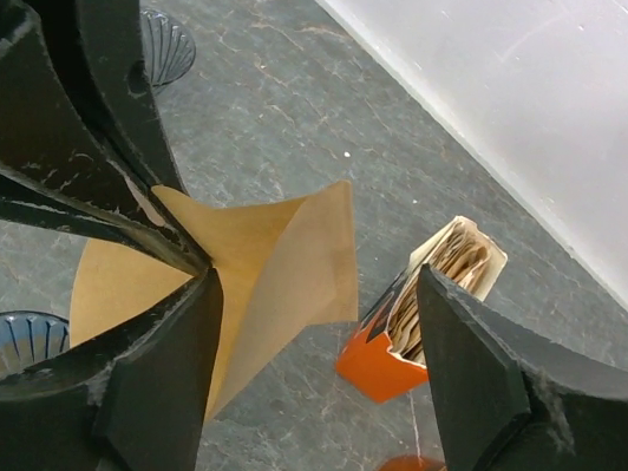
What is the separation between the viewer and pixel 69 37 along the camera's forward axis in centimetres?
9.5

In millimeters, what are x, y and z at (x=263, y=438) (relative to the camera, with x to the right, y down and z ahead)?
(-43, 175, 444)

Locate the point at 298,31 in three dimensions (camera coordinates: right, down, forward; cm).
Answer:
(-2.1, -27.6, 68.2)

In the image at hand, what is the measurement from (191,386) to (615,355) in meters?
0.604

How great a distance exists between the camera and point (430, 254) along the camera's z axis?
41.8 cm

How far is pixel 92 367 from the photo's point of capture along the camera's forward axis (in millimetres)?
80

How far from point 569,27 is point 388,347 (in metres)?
0.397

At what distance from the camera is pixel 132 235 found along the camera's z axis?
0.506 feet

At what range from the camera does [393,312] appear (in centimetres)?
39.0

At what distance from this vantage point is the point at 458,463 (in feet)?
0.352

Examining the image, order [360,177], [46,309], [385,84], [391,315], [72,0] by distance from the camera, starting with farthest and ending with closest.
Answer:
[385,84] > [360,177] > [46,309] > [391,315] > [72,0]

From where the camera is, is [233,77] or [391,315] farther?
[233,77]

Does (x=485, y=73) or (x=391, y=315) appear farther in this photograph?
(x=485, y=73)

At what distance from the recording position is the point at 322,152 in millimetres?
600

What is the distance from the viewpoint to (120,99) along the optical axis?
0.384 ft

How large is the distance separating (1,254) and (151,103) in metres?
0.405

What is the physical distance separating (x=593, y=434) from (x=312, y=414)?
434mm

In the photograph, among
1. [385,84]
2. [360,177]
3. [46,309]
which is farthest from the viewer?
[385,84]

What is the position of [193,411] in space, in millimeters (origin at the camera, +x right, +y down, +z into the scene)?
(-27, 40, 117)

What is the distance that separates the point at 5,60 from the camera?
7.5cm

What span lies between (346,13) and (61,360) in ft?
2.361

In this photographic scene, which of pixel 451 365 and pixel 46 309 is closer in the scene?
pixel 451 365

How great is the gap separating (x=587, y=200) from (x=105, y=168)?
0.616 meters
